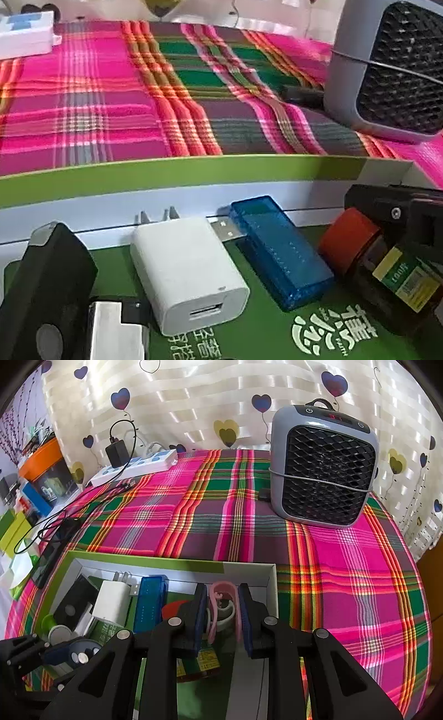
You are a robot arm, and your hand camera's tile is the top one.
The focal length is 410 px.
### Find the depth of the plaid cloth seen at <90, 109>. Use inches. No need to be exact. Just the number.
10

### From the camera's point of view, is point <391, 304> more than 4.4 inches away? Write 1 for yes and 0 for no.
1

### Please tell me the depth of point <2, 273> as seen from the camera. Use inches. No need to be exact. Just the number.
6

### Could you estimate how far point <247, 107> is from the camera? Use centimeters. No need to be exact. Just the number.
29

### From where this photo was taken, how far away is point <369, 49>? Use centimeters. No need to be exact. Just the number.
26

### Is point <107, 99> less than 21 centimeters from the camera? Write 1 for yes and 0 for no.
0

